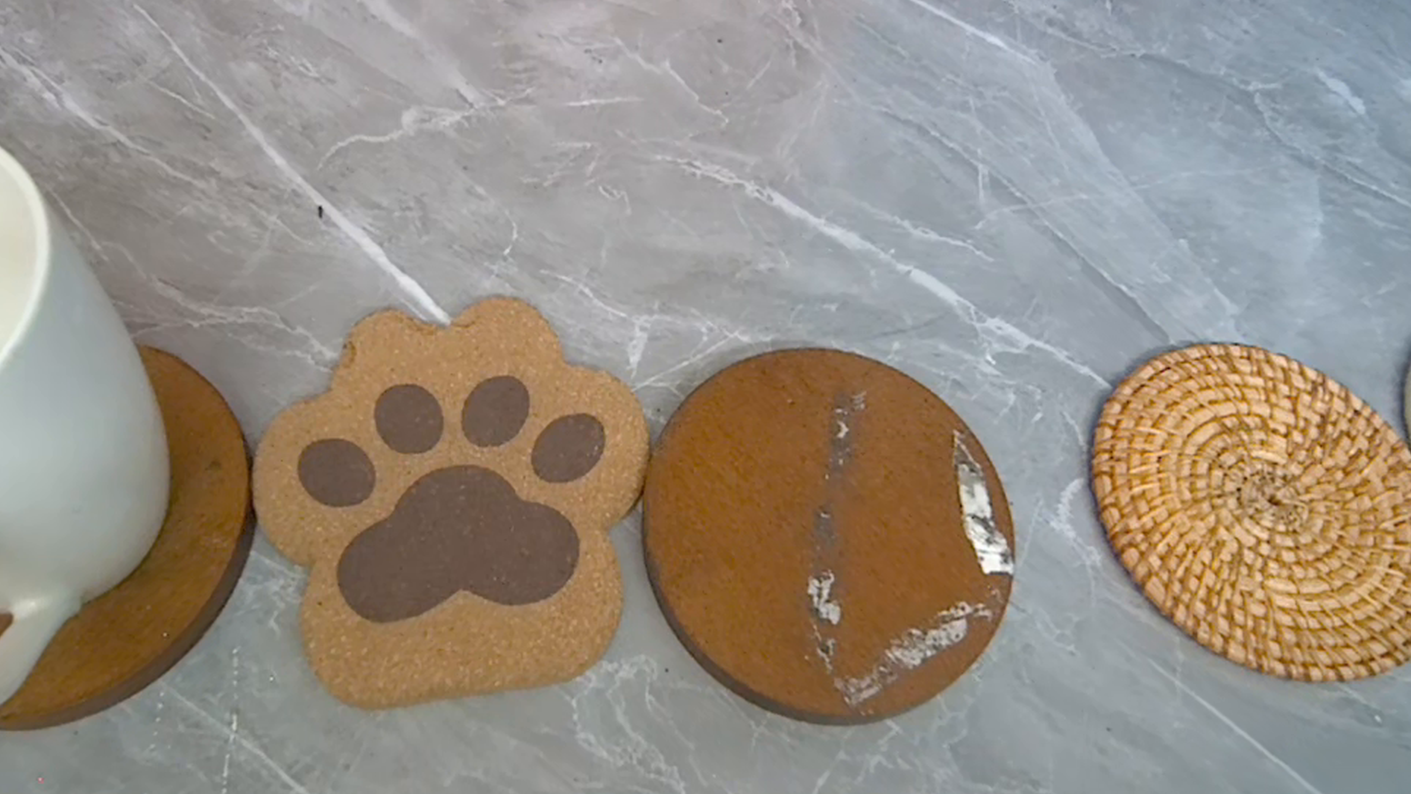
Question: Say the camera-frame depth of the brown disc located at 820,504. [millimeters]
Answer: The brown disc located at 820,504 has a depth from the camera of 291 mm.

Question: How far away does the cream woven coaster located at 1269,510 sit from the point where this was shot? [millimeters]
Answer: The z-distance from the camera to the cream woven coaster located at 1269,510 is 305 mm.

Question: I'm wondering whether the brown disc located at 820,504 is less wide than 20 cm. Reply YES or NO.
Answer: YES

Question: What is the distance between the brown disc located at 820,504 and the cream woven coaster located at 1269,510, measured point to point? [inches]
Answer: The 3D distance between the brown disc located at 820,504 and the cream woven coaster located at 1269,510 comes to 5.6 in.

